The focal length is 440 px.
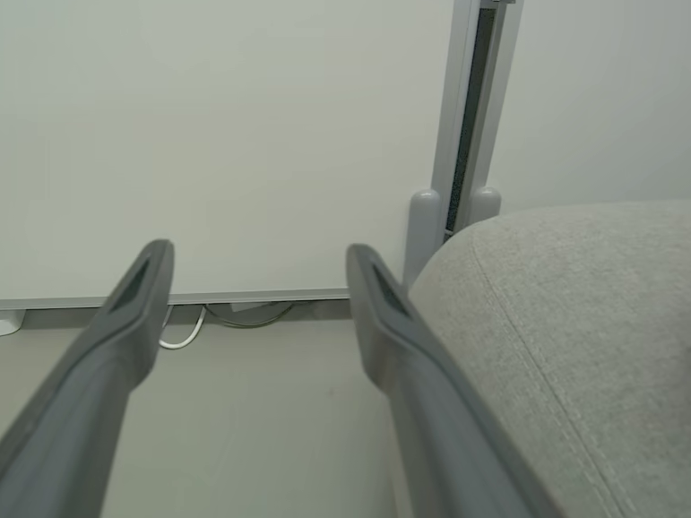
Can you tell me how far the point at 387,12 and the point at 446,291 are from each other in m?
0.342

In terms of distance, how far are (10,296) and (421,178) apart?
660 millimetres

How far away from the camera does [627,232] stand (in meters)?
0.309

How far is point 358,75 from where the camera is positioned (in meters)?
0.524

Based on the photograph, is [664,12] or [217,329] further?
[217,329]

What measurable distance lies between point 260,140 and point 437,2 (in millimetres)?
256

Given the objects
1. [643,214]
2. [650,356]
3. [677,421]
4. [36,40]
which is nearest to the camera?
[677,421]

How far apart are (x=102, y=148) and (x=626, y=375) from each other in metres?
0.568

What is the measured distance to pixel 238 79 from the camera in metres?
0.503

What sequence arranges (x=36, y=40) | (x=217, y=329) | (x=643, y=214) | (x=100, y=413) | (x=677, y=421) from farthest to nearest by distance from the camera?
(x=217, y=329), (x=36, y=40), (x=643, y=214), (x=677, y=421), (x=100, y=413)

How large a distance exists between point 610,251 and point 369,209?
1.205 ft

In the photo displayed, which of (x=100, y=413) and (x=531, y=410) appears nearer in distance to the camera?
(x=100, y=413)

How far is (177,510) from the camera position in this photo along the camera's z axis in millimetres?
475

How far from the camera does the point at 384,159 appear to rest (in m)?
0.590

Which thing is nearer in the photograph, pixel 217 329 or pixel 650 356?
pixel 650 356

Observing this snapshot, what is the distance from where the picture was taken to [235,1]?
0.456 m

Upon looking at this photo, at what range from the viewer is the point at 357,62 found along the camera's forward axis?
20.27 inches

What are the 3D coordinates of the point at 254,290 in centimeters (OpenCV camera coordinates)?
(-14.4, 5.1, 68.0)

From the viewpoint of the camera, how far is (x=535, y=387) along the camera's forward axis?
22.9 centimetres

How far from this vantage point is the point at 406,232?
0.660 meters

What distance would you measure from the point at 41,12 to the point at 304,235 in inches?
16.90

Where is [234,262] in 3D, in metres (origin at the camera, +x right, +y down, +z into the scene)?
(-0.168, 0.005, 0.647)

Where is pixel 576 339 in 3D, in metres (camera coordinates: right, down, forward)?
(0.111, 0.039, 0.238)
